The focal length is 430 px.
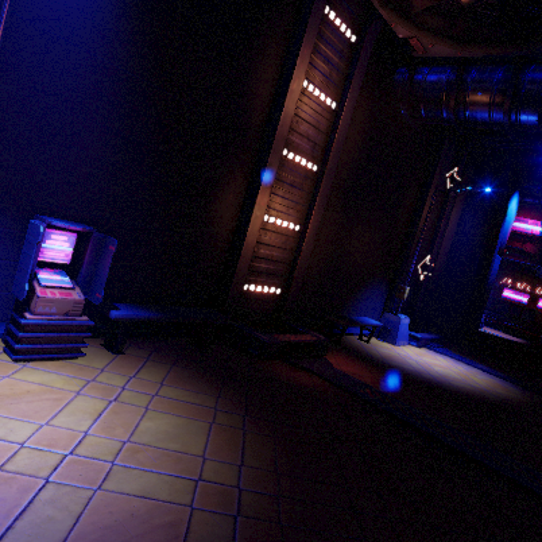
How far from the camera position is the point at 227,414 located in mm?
6419

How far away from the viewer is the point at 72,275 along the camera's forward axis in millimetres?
7214

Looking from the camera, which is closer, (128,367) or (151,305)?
(128,367)

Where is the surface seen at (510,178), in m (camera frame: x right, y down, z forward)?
(14.05, -5.41, 23.66)

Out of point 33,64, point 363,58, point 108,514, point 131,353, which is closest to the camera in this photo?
point 108,514

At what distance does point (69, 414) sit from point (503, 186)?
25.4m

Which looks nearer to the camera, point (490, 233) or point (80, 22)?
point (80, 22)

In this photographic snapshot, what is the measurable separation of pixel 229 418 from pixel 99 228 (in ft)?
13.6

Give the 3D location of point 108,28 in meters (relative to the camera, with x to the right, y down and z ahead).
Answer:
(-2.55, -3.89, 7.23)

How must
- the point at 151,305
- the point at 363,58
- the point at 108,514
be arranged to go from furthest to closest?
the point at 363,58 → the point at 151,305 → the point at 108,514

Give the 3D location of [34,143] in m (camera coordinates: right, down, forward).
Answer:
(-3.54, -1.95, 7.01)

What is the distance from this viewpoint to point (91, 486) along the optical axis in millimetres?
4290

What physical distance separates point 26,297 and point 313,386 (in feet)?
16.7

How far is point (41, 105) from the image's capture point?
693cm

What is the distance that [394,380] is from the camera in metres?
10.5

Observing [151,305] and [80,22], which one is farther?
[151,305]

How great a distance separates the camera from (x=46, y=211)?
24.3ft

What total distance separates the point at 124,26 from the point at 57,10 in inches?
39.9

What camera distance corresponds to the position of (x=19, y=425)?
4979 mm

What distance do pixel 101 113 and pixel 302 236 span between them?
18.8ft

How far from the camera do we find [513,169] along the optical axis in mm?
23557

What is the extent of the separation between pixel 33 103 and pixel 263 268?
19.3 feet

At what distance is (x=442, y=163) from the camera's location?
1662cm
